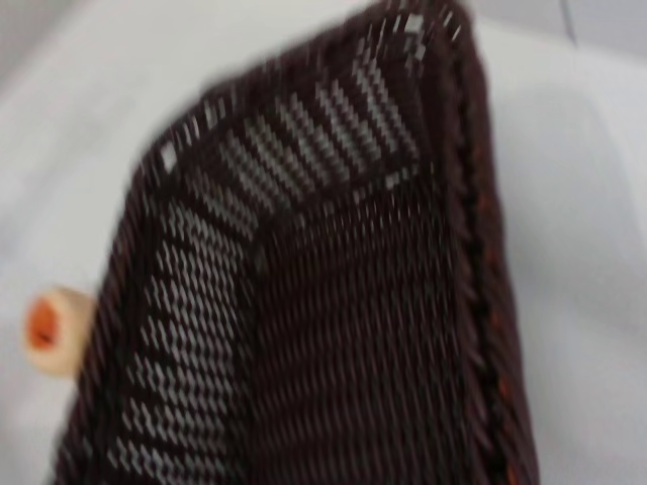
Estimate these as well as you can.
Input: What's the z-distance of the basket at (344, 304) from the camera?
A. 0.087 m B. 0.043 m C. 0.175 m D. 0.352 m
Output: D
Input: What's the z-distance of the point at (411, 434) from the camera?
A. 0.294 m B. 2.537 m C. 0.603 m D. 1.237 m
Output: A
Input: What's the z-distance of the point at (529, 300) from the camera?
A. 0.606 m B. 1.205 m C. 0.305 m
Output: C
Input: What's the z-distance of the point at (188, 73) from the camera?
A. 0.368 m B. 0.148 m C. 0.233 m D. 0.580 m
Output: D
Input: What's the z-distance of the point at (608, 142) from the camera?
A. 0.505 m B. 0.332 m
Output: B
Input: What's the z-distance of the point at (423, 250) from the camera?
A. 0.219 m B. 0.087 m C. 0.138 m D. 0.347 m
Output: D
